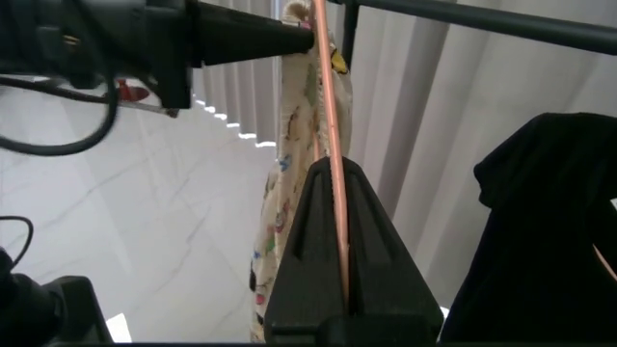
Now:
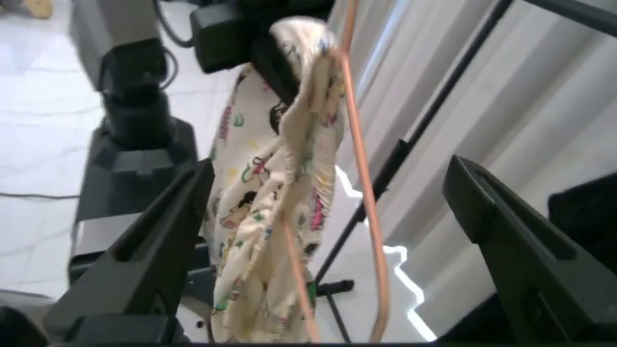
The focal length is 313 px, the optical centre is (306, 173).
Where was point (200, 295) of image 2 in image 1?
out of view
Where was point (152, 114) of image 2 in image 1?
[17, 315]
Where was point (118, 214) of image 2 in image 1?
out of view
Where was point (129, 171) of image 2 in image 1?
out of view
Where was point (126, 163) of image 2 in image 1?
out of view
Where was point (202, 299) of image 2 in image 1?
out of view
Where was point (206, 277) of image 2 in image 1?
out of view
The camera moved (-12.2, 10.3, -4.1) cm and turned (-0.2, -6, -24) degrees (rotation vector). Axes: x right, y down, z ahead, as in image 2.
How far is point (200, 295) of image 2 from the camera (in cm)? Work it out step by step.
Match in image 1: out of view, so can't triangulate
Depth ~ 35.7 cm
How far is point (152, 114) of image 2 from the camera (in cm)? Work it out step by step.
Match in image 1: (17, 315)
Lens distortion: too large to triangulate
Depth ~ 43.6 cm
